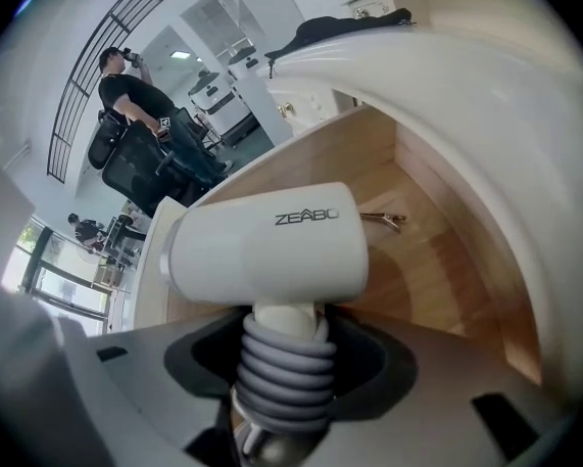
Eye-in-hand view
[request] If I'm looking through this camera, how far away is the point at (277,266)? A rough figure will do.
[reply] 7 centimetres
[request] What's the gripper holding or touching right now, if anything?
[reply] It looks to be holding a white hair dryer by its cord-wrapped handle.
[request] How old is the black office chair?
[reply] Can't tell from a photo.
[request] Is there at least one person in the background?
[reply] Yes, someone in dark clothes is standing in the background.
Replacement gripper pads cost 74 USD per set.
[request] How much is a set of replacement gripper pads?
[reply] A set of replacement gripper pads costs 74 USD.
